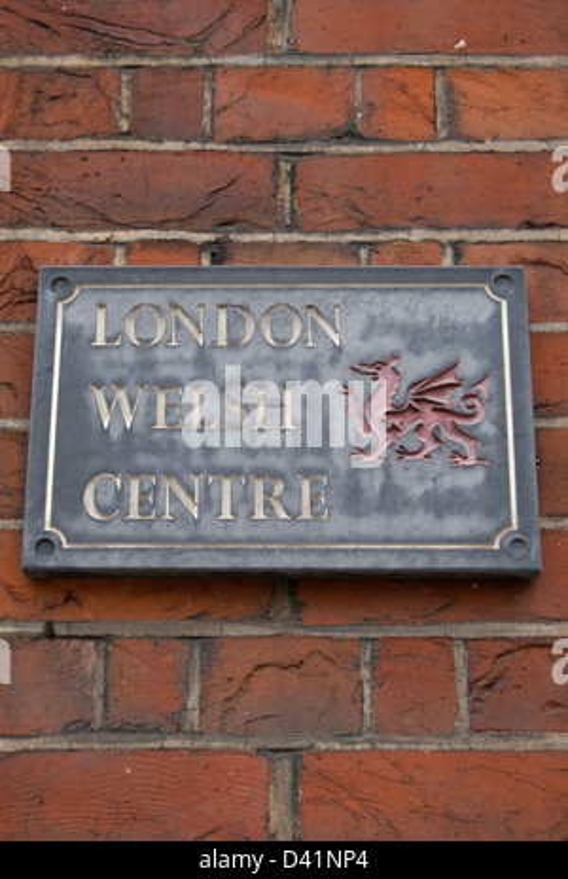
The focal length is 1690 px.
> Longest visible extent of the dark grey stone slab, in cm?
about 33.7 centimetres
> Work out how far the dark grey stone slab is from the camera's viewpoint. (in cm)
about 114.2 centimetres
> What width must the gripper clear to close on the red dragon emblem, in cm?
about 9.3 centimetres
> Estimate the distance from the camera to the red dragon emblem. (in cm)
about 114.9 centimetres
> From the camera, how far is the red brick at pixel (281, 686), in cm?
about 112.4 centimetres
